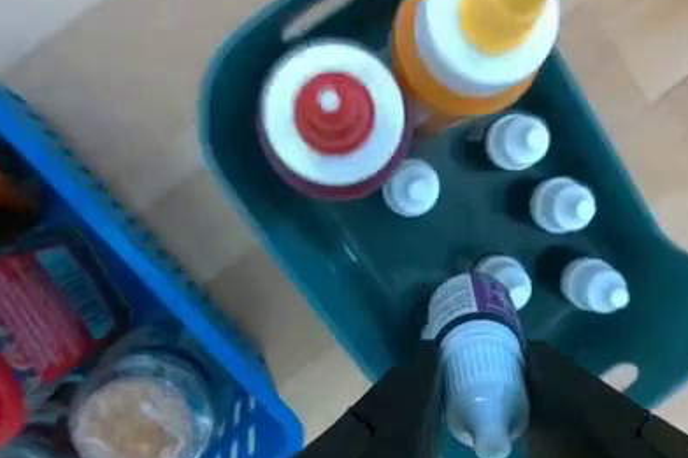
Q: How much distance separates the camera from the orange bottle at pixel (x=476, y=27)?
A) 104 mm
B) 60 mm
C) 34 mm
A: A)
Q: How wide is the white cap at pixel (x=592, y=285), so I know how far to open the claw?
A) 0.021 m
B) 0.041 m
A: A)
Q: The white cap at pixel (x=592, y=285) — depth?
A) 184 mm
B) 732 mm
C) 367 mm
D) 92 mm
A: A)
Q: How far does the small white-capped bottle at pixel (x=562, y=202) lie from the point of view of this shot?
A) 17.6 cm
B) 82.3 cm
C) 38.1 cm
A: A)
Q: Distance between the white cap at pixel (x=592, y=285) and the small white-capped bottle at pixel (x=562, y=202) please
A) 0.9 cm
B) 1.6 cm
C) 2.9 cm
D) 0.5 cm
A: C)
